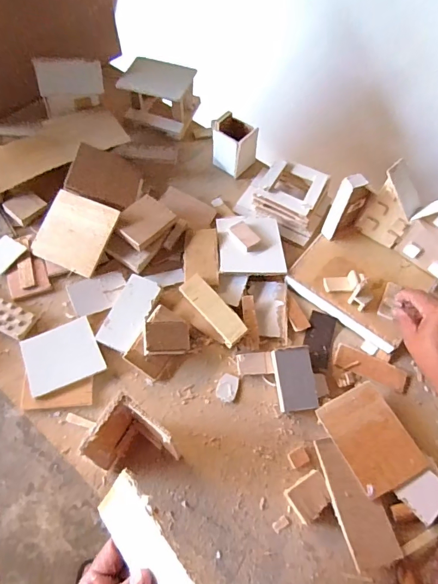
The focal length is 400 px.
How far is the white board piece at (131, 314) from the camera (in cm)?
52.1
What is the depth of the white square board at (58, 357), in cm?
49.0
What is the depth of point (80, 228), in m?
0.56
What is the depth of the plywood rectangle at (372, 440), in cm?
46.9
